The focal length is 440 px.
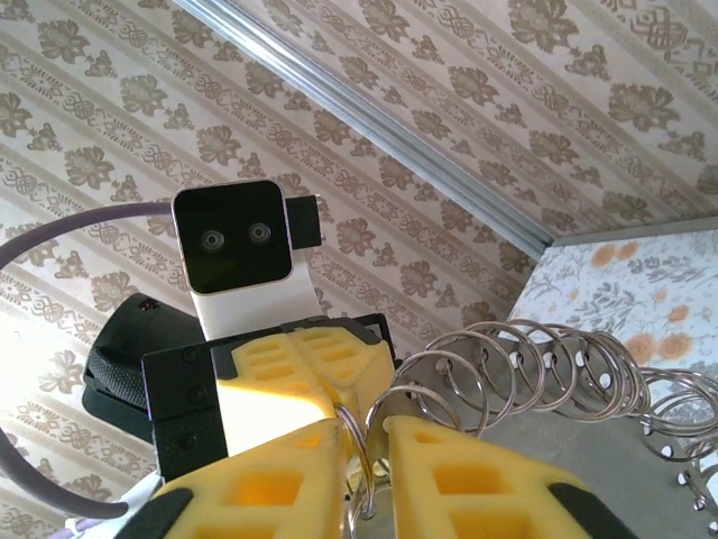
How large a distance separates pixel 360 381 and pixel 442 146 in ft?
2.238

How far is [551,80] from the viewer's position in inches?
18.65

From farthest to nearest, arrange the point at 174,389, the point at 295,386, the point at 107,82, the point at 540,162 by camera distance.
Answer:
the point at 107,82, the point at 540,162, the point at 174,389, the point at 295,386

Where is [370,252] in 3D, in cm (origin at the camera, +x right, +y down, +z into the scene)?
(1.5, -3.0, 76.4)

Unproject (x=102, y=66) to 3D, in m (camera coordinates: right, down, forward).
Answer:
(-0.404, -0.315, 0.675)

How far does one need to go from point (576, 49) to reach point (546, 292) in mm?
375

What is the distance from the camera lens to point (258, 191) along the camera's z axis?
6.87 inches

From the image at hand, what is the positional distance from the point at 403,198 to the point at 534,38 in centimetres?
37.0

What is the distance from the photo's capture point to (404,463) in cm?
7.0

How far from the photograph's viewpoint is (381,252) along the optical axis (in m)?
0.768

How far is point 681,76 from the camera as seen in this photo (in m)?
0.385

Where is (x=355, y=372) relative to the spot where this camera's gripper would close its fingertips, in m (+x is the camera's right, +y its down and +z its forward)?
(-0.003, -0.009, 0.021)

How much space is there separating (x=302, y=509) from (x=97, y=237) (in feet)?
2.417

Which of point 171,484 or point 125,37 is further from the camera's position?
point 125,37

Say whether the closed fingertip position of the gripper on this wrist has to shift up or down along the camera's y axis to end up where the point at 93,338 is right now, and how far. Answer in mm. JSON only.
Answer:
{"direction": "down", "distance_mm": 71}

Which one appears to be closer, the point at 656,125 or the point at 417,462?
the point at 417,462

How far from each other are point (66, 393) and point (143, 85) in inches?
19.30

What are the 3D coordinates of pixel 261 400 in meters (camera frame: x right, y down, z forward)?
(-0.024, 0.031, 0.105)

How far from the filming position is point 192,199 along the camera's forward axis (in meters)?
0.167

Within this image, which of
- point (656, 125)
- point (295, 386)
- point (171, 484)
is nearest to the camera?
point (171, 484)

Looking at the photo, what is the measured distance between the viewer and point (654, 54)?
0.381m

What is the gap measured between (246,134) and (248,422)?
68.8cm

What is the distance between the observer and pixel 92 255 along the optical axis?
0.669 m

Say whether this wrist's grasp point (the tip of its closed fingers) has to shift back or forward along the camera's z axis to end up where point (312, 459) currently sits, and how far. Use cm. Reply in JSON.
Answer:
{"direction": "back", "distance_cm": 2.2}

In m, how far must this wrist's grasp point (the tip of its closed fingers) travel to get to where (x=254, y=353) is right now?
0.061

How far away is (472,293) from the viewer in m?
0.803
